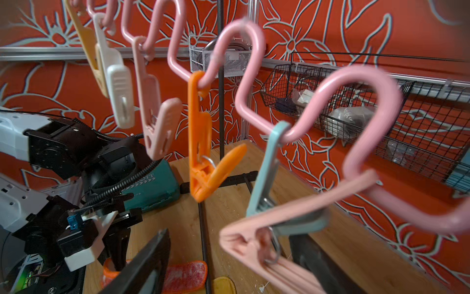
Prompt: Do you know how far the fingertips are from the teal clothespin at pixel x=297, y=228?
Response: 3.8 cm

